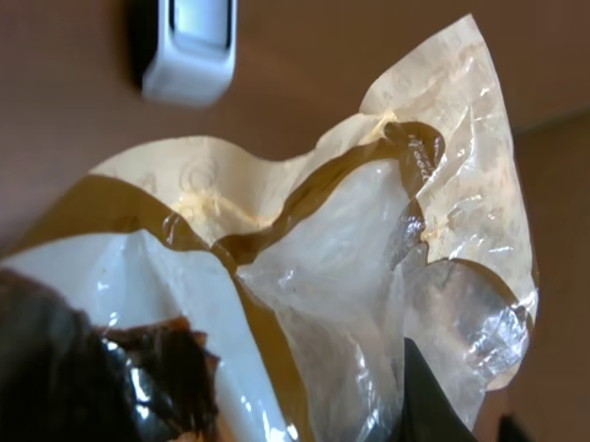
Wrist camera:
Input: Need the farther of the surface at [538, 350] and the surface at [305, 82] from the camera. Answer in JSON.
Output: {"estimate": "surface at [538, 350]"}
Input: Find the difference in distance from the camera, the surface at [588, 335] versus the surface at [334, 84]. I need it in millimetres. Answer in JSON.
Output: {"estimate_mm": 128}
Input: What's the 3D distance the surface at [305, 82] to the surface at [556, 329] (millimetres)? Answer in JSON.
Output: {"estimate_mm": 739}
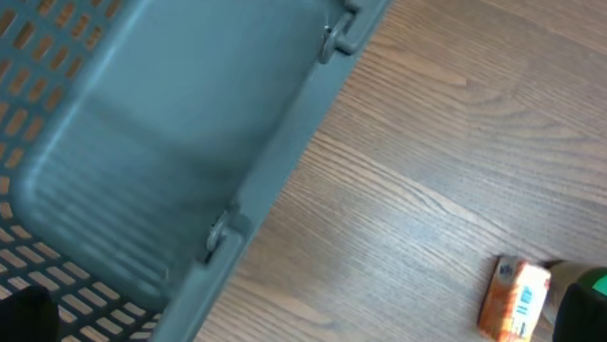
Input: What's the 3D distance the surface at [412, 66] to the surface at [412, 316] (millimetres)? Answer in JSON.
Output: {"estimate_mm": 256}
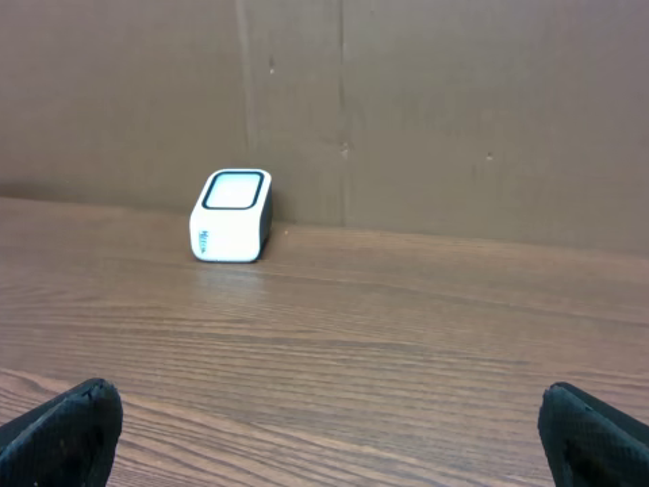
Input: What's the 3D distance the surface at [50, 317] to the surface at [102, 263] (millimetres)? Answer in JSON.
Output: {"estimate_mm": 123}
